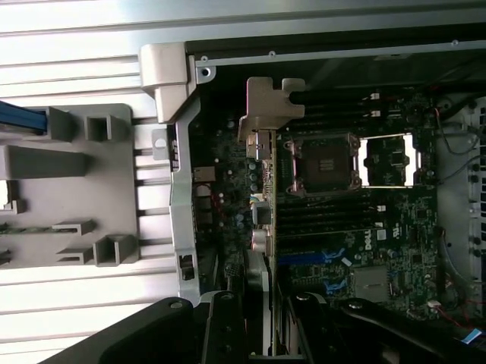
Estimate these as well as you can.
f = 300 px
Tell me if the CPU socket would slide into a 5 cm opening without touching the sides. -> Nope.
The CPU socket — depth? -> The distance from the camera to the CPU socket is 37.2 cm.
